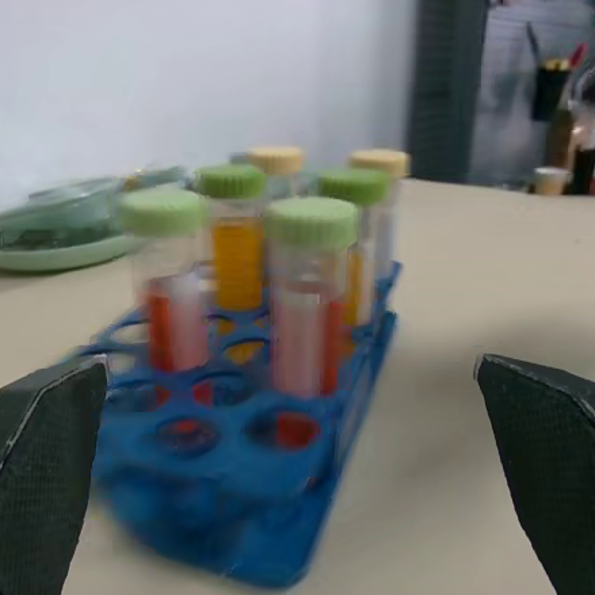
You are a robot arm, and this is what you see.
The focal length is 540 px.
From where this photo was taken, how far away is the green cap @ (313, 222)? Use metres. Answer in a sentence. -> The estimated depth of the green cap @ (313, 222) from the camera is 0.19 m.
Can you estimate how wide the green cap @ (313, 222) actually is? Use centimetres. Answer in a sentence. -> The green cap @ (313, 222) is roughly 3 cm across.
